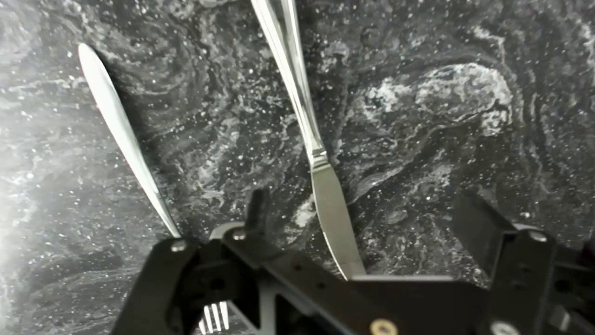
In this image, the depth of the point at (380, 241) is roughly 24.9 centimeters.
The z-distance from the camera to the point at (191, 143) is 20.7 centimeters.
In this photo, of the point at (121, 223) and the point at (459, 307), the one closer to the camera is the point at (459, 307).
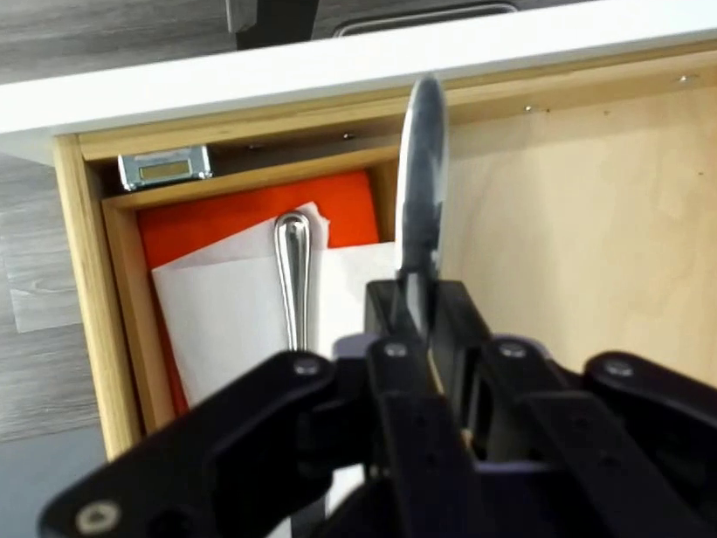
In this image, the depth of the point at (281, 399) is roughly 10.9 centimeters.
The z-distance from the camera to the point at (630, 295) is 39.9 centimeters.
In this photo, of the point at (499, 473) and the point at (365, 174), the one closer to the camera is the point at (499, 473).
